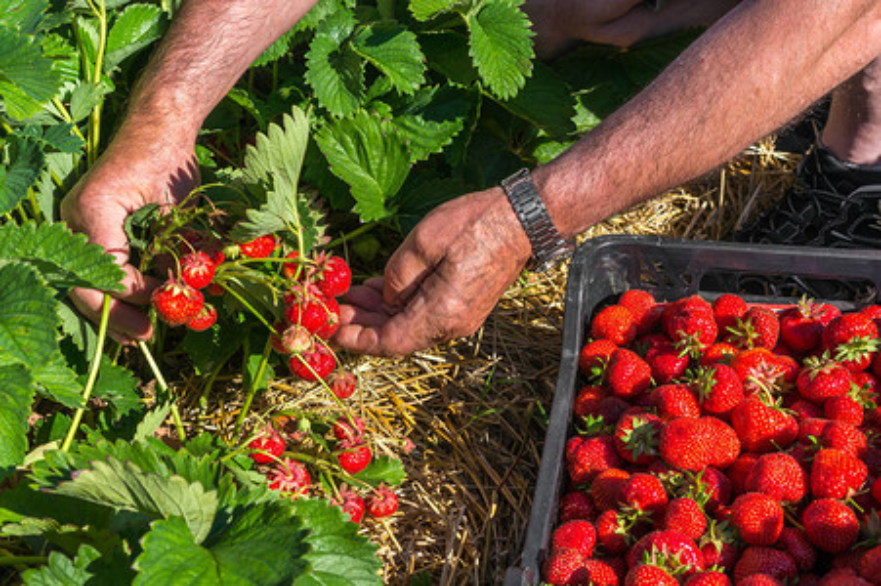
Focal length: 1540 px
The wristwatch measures 2 cm across.
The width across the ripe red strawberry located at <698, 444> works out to 3 cm.
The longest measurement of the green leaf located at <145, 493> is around 8 cm.
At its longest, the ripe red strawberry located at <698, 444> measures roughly 5 cm.
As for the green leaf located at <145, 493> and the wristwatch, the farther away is the wristwatch.
